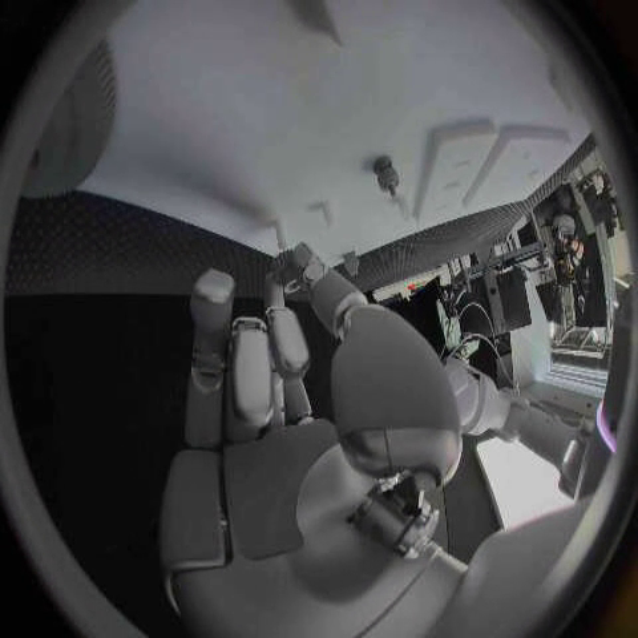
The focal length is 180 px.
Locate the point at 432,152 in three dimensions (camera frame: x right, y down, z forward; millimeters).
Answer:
(78, -87, 83)

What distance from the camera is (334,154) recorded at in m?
0.086

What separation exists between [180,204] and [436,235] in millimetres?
347

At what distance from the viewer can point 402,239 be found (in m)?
0.247

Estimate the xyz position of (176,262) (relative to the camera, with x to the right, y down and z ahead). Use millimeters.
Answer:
(-119, -38, 126)

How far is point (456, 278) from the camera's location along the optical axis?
0.990m

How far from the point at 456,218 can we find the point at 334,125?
230mm

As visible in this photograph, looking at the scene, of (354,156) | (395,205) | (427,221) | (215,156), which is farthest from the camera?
(427,221)

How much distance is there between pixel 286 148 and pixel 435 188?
0.125m

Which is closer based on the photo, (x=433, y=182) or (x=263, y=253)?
(x=433, y=182)

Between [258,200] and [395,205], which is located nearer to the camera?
[258,200]

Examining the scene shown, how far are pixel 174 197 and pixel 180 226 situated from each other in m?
0.028

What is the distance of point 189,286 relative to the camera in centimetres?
17.4

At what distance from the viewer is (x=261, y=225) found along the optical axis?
0.414 feet

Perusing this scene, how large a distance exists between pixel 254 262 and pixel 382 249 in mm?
197

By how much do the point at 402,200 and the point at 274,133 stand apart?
0.413ft

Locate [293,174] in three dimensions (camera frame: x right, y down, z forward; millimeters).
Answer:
(-12, -67, 92)

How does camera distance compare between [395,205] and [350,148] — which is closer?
[350,148]

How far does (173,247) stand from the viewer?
4.30 inches

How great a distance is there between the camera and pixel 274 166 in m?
0.083

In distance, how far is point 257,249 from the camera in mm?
158

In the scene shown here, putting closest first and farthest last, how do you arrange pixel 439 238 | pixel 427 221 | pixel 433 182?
pixel 433 182, pixel 427 221, pixel 439 238

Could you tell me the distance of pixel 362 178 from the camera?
0.109 m
